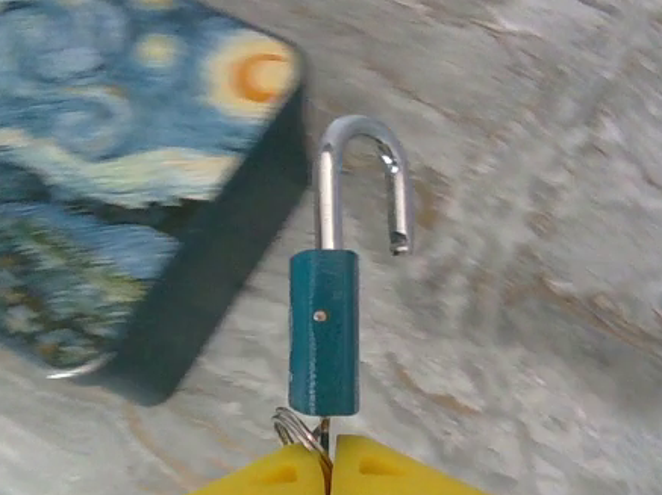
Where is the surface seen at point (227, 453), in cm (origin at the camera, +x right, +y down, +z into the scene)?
(-3.9, 7.7, 21.9)

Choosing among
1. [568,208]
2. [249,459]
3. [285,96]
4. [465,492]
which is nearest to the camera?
[465,492]

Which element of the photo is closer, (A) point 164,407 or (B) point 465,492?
(B) point 465,492

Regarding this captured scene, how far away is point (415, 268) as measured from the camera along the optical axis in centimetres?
24.6

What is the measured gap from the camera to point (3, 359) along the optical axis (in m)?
0.235

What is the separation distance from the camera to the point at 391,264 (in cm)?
24.8

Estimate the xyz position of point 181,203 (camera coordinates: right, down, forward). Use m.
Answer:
(-0.045, -0.013, 0.175)

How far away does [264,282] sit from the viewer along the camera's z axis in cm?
24.6

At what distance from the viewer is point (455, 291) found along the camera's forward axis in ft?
0.795

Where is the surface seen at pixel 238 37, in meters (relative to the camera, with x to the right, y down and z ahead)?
(-0.031, -0.071, 0.199)

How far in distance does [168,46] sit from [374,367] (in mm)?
139

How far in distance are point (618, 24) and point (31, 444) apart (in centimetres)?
32.3

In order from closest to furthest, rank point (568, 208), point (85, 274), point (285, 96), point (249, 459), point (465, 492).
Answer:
point (465, 492) < point (85, 274) < point (285, 96) < point (249, 459) < point (568, 208)

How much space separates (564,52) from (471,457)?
7.66 inches

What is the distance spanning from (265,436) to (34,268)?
104 millimetres

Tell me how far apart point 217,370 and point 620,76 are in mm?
227

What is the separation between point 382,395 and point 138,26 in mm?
160

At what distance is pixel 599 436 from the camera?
0.714 feet

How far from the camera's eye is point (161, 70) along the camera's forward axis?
0.195 metres

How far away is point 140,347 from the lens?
174mm

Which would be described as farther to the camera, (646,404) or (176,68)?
(646,404)

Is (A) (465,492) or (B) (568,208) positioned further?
(B) (568,208)

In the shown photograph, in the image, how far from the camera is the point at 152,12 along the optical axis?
20.5 cm
